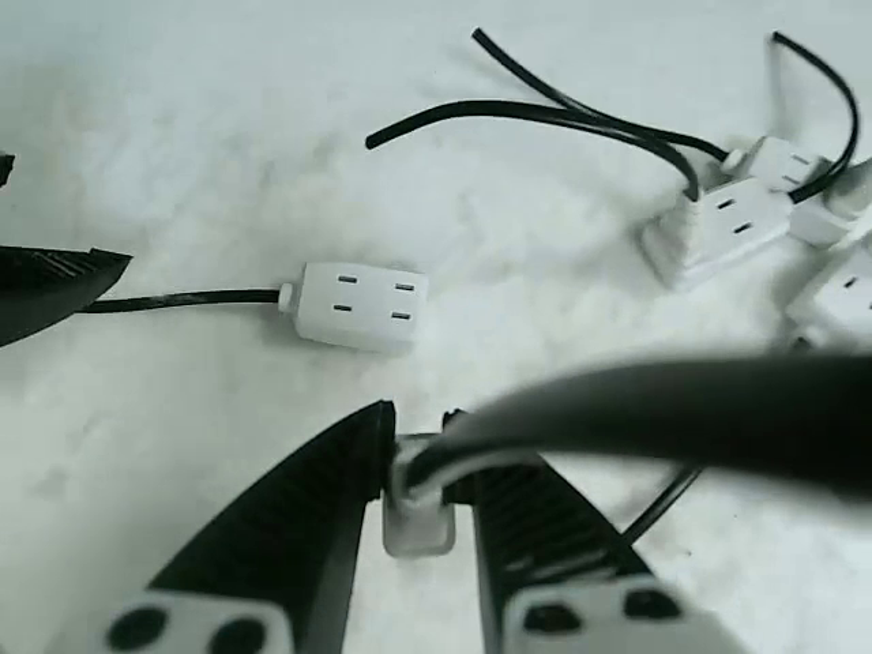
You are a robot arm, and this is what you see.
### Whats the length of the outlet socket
Approximately 0.056 metres

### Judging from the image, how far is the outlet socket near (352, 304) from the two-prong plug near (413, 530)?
Approximately 0.123 metres

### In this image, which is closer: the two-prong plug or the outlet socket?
The two-prong plug

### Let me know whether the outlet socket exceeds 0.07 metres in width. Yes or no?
No

